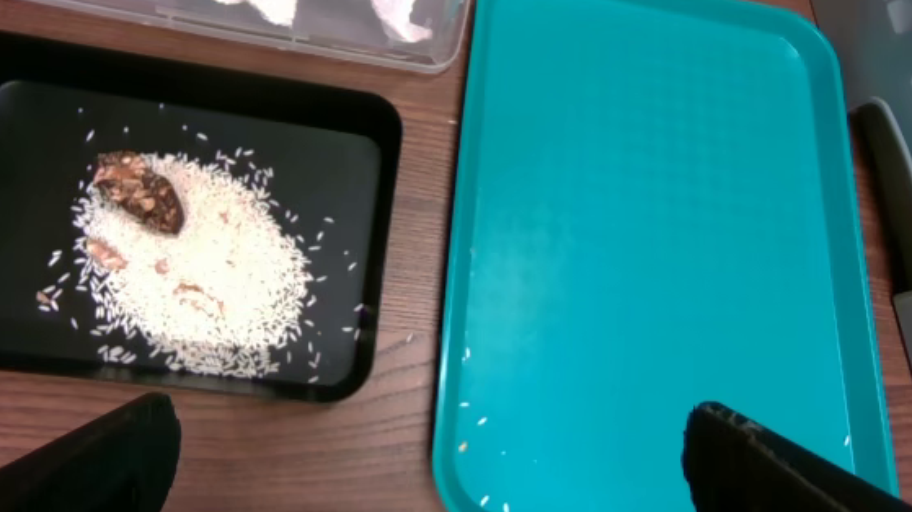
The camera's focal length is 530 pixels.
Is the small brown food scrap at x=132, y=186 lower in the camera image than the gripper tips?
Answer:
no
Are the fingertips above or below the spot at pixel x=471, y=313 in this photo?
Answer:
below
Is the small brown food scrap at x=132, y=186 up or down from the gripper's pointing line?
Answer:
down
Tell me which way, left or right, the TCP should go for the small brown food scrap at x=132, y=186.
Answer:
left
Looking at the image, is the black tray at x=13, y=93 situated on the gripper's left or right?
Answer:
left
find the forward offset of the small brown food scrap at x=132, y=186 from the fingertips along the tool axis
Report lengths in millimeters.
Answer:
213 mm
